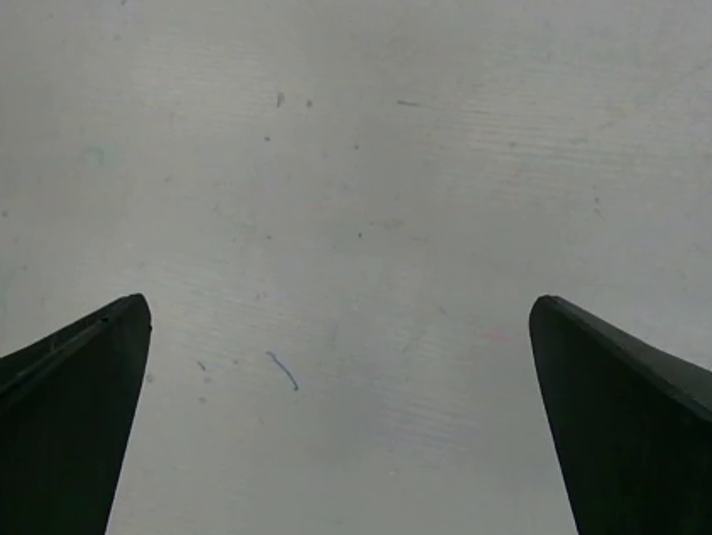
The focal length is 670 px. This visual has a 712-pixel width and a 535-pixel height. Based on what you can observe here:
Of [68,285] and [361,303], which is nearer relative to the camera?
[361,303]

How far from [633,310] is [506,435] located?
8.1 centimetres

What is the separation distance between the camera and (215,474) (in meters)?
0.348

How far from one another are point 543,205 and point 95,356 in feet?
0.751

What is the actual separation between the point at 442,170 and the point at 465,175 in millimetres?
11

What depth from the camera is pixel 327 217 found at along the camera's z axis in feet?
1.059

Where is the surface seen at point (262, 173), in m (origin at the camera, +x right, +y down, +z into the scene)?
(-0.046, -0.047, 0.328)

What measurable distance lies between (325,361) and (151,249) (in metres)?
0.108

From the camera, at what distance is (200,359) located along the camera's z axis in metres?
0.344

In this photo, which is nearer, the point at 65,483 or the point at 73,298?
the point at 65,483

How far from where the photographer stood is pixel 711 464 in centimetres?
8.0

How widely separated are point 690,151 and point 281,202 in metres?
0.187

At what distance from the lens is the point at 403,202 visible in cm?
31.5

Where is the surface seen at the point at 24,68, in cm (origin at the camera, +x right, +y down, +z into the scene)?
(-18.0, -10.8, 35.1)

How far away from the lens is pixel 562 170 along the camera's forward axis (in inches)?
11.73

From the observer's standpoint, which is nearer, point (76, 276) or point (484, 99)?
point (484, 99)

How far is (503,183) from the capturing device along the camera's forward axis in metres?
0.304

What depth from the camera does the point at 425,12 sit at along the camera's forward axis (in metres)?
0.304

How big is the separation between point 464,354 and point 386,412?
4.7cm

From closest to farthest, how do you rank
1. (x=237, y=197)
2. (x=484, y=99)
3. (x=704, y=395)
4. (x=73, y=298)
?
(x=704, y=395) < (x=484, y=99) < (x=237, y=197) < (x=73, y=298)

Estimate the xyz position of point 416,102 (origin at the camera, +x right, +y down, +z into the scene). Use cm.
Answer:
(2.8, -7.7, 30.9)

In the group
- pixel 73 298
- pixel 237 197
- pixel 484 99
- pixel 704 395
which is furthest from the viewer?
pixel 73 298

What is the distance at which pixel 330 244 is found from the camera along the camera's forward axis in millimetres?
324
